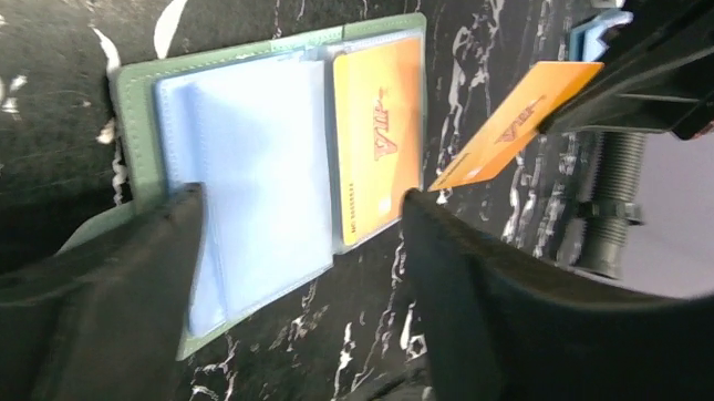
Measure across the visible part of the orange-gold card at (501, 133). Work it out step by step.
True size: about 8.4 cm
Edges: (449, 187), (572, 62)
Size in the image = sqrt((572 - 449)^2 + (187 - 62)^2) = 175 px
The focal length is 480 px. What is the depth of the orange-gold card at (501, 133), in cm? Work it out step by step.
Distance from the camera = focal length * true size / size in the image = 480 * 8.4 / 175 = 23.0 cm
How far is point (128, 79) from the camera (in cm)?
13.8
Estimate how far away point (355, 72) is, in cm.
19.5
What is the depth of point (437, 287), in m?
0.108
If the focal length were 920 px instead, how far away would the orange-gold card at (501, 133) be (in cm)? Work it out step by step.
Distance from the camera = focal length * true size / size in the image = 920 * 8.4 / 175 = 44.2 cm
